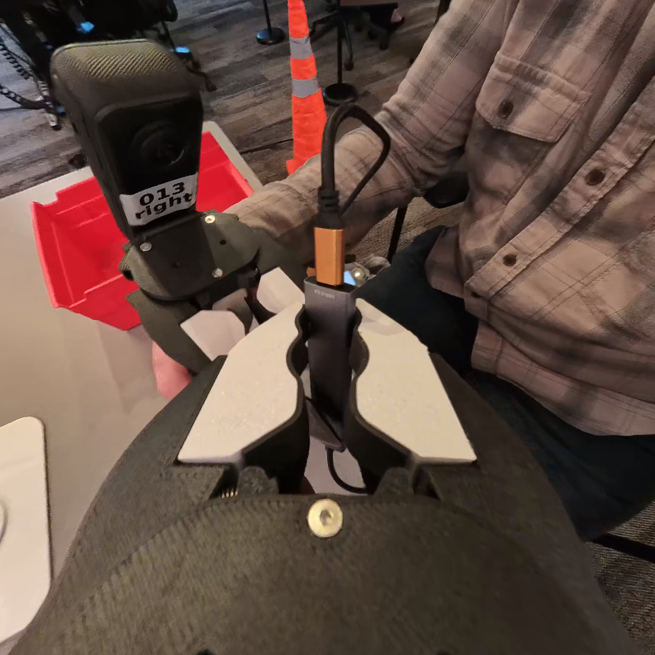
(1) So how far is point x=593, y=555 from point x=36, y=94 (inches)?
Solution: It's about 165.1 inches.
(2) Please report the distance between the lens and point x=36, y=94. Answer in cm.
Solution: That's 216.3 centimetres.
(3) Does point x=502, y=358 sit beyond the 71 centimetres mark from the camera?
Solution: nope
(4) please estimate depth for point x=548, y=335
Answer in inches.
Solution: 12.0 inches from the camera.
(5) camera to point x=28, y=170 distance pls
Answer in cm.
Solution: Approximately 174.8 centimetres.
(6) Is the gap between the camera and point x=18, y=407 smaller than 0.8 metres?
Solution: yep
